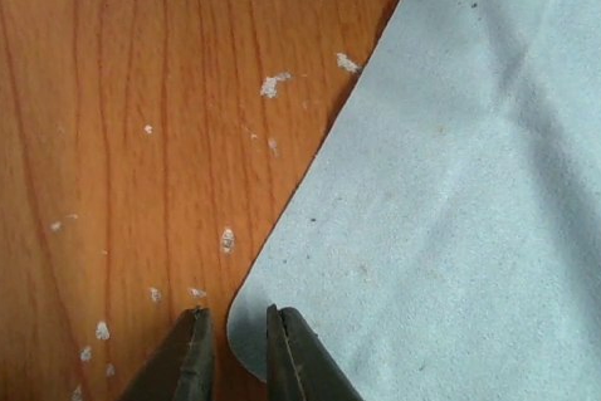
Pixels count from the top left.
Please report the up or down distance, in the wrist camera image, between the gripper's pointing line and the cloth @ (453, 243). Give it in cm. Answer in JSON. Positive means up.
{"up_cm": 1.4}
Would the cloth remain out ahead of the end effector after it moves 2.3 centimeters forward? Answer in JSON.
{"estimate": false}
side-to-side offset of the cloth from fingertips
Give it in cm. Answer in JSON. Positive means right.
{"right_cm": 4.4}
